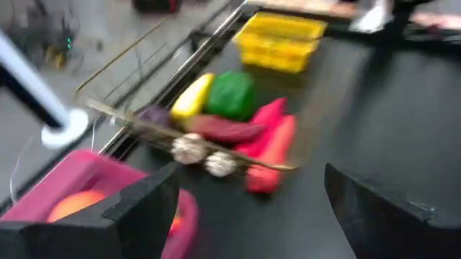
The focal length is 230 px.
which is nearer, the green pepper or the round orange toy fruit at <83, 198>
the round orange toy fruit
Quick check: width of the green pepper? Roughly is fine.
3 inches
How far apart are the carrot at <263, 177> and the white garlic bulb at <188, 150> in real space, point to point? Roughly is fine.
4 inches
In this picture, how far from the camera is the white garlic bulb at <188, 150>? Roughly is fine.
13 inches
